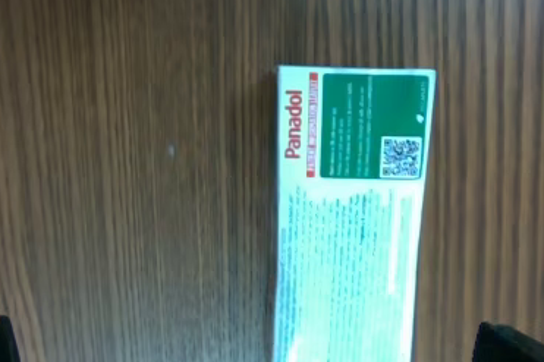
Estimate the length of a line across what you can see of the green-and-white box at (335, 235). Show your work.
True span ≈ 4.7 cm
Edges: (277, 234), (418, 237)
Span in the image = √((418 − 277)² + (237 − 234)²) = 141 px
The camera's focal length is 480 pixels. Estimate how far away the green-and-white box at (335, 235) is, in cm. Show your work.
Depth = focal length × true span / span in the image = 480 × 4.7 / 141 = 16.0 cm
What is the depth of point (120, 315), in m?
0.188
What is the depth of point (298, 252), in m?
0.159
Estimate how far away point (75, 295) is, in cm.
18.6
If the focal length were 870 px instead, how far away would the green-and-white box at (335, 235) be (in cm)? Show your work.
Depth = focal length × true span / span in the image = 870 × 4.7 / 141 = 29.0 cm
